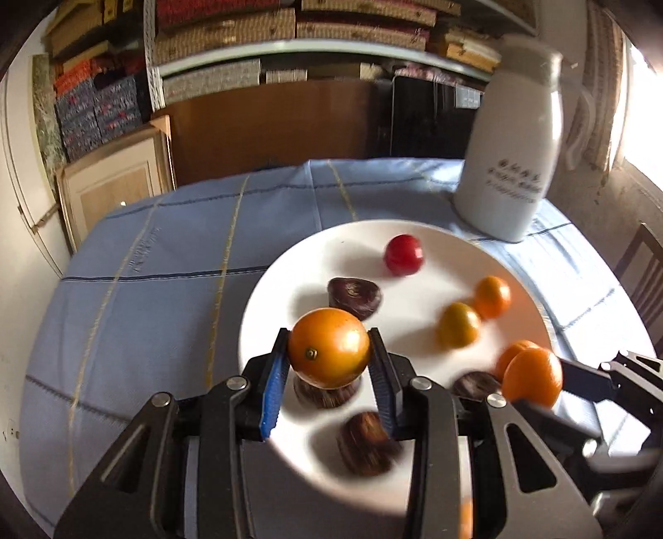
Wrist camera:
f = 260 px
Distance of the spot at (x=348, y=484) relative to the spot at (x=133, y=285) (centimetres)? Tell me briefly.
My estimate is 29.0 cm.

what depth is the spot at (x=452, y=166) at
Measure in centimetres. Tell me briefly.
46.7 cm.

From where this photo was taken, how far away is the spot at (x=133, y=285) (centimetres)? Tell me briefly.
Looks like 23.4 cm.

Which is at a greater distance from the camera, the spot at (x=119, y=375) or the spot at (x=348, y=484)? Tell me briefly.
The spot at (x=119, y=375) is the more distant one.

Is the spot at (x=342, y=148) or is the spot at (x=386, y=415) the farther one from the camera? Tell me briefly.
The spot at (x=342, y=148) lies farther out.

